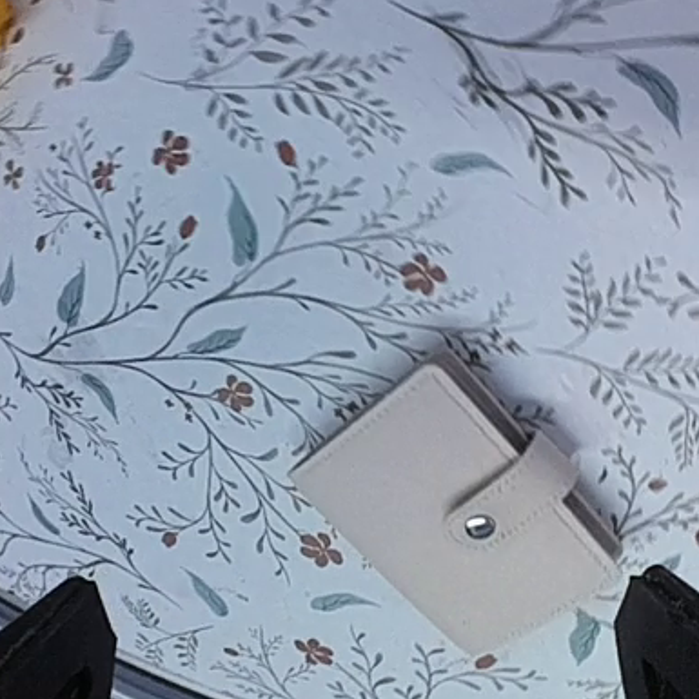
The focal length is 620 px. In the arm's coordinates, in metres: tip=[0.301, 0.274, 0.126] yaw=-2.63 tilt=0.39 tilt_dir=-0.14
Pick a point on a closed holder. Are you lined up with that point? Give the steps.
Closed holder: at (462, 503)
Going straight down, the gripper lands at: (463, 400)
Error right in the picture ≈ 0.002 m
Error up in the picture ≈ -0.035 m
Picture right, in the arm's axes = (cos(yaw), sin(yaw)) = (cos(-2.63), sin(-2.63)) = (-0.872, -0.490)
Picture up, in the arm's axes = (-sin(yaw), cos(yaw)) = (0.490, -0.872)
Move = error right · picture right + error up · picture up = 0.002 · (-0.872, -0.490) + (-0.035) · (0.490, -0.872) = (-0.019, 0.030) m
New position = tip + move = (0.301, 0.274) + (-0.019, 0.030) = (0.282, 0.304) m
Distance to move = √((-0.019)² + 0.030²) = 0.036 m
Lined up (within 0.02 m)? 0.036 ≥ 0.02, so no
